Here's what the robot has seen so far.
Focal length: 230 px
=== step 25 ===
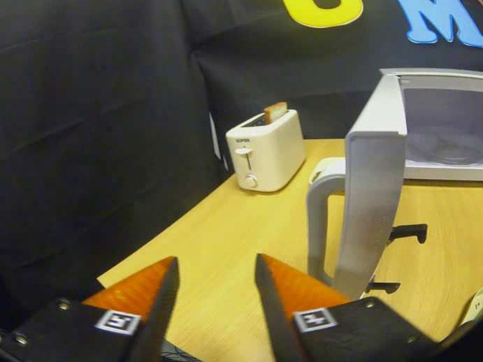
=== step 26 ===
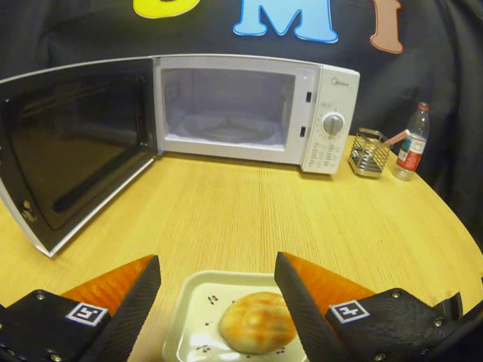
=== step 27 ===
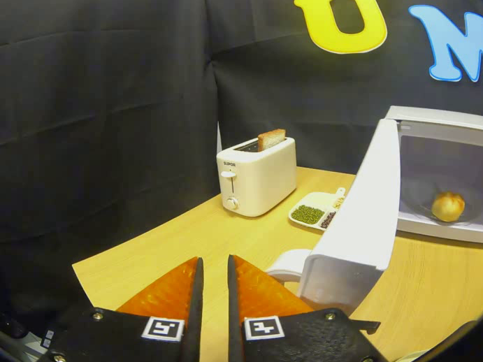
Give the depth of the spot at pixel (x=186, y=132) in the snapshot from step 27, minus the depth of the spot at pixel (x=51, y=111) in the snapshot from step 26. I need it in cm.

69.3

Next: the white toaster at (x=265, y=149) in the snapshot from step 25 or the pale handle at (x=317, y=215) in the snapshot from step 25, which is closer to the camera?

pale handle

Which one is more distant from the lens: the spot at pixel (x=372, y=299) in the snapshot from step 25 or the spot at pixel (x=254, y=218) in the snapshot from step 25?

spot at pixel (x=254, y=218) in the snapshot from step 25

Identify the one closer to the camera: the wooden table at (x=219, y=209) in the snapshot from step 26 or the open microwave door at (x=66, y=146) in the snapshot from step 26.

open microwave door

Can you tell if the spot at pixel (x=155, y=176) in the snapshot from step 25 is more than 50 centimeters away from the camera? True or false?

true

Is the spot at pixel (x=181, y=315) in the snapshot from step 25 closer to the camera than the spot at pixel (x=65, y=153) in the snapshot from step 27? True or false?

true

